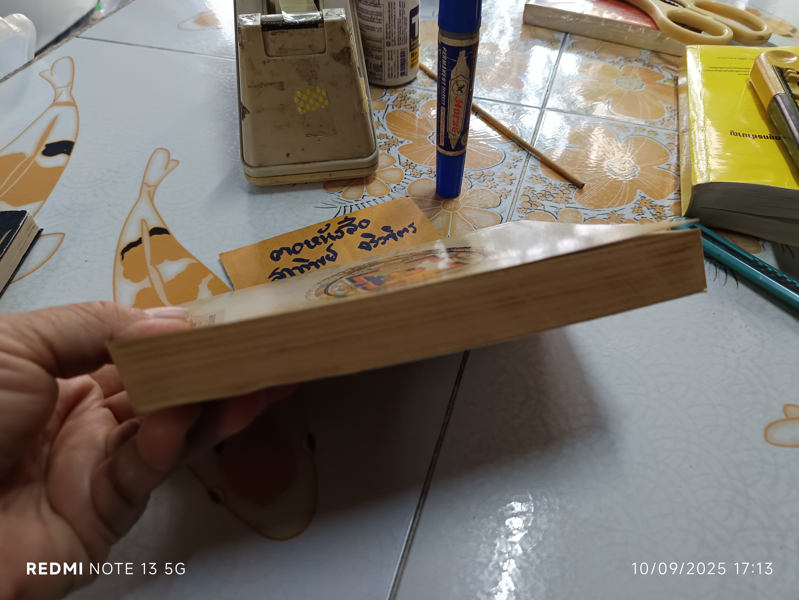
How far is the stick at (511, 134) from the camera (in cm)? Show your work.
Edge pixels: (419, 66), (583, 187)
True size ≈ 14.5 cm
Size in the image = √((583 − 419)² + (187 − 66)²) = 204 px
Focal length ≈ 550 px
Depth = focal length × true size / size in the image = 550 × 14.5 / 204 = 39.1 cm
